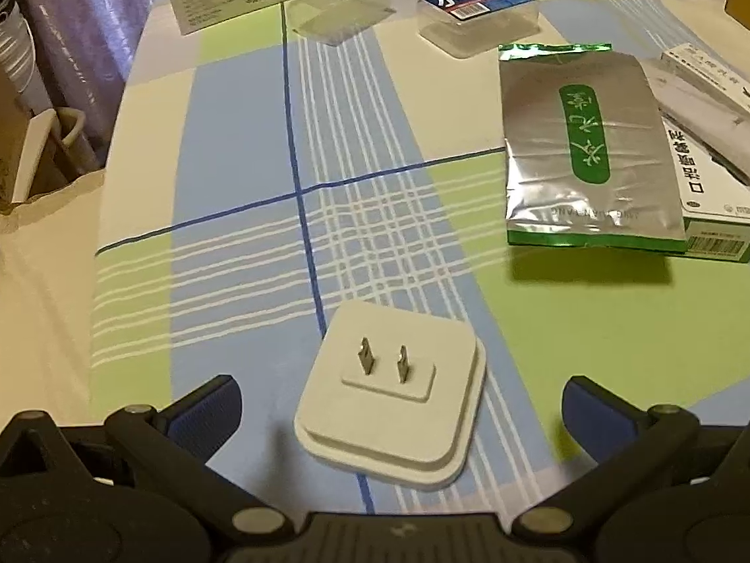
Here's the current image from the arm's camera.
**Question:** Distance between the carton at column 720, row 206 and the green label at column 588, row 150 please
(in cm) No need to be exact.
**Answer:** 7

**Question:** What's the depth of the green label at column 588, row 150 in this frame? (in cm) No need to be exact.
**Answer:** 21

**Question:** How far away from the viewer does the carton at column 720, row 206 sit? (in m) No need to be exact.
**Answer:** 0.20

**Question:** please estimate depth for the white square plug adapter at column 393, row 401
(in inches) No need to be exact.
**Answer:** 6

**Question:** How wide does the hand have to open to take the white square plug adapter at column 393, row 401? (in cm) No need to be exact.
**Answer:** 6

